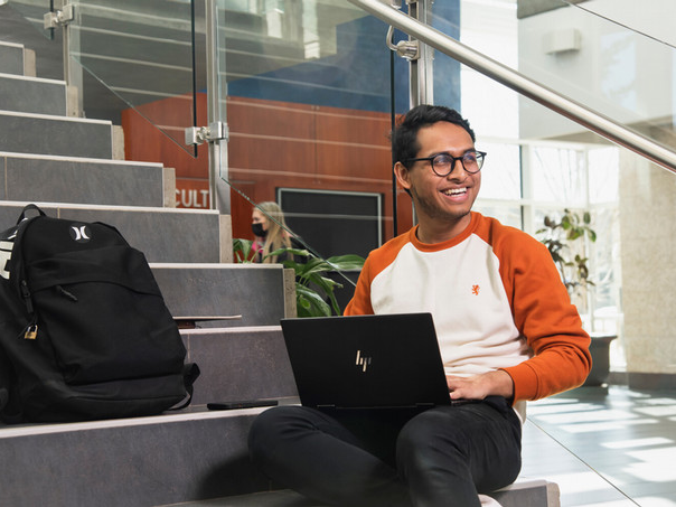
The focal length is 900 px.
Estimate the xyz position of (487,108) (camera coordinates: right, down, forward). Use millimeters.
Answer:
(361, -352, 2170)

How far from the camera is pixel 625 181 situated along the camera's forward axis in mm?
2232

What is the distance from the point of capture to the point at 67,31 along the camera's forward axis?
3.69m

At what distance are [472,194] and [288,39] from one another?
107 cm

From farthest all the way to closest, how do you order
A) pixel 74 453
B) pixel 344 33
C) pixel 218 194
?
pixel 218 194 > pixel 344 33 > pixel 74 453

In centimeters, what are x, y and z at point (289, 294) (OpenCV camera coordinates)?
(-14, 12, 266)

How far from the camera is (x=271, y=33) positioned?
108 inches

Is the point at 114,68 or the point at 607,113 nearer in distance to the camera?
the point at 607,113

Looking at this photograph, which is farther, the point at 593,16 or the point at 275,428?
the point at 593,16

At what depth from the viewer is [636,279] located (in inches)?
90.3

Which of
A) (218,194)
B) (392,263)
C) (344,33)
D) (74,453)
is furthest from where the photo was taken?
(218,194)

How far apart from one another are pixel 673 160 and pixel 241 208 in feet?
5.39

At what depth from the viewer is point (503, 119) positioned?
2157 millimetres

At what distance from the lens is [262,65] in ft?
9.13

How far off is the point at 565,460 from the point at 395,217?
2.82m

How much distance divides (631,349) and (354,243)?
791mm

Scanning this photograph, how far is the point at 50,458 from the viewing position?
5.33 feet

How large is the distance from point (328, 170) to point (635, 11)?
0.99m

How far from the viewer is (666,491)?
8.83 ft

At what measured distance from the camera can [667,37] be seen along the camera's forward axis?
2422mm

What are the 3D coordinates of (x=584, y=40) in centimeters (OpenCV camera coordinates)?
(56, -49, 206)

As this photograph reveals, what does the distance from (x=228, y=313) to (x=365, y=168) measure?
56 centimetres
